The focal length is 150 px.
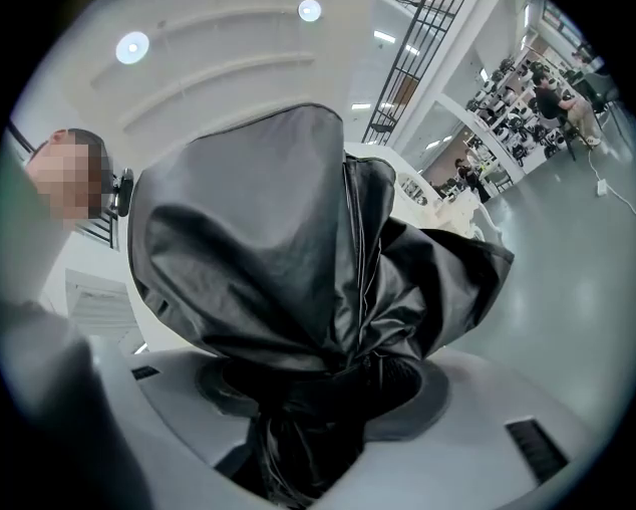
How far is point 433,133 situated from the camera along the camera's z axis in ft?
10.25

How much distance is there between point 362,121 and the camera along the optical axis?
3.56m

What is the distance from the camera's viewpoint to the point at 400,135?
9.834 feet

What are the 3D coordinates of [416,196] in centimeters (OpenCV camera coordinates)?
(135.8, -81.0, 178.6)

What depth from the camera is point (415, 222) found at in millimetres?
1618

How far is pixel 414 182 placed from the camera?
1.84 meters

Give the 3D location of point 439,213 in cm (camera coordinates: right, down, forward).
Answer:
(149.6, -51.4, 152.6)

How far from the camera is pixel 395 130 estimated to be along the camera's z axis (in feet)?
9.78

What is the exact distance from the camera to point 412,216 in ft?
5.38

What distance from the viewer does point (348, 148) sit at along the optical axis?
1.86m

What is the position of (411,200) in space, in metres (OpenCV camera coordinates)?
(1.158, -0.678, 1.633)

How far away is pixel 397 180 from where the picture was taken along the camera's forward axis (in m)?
1.73
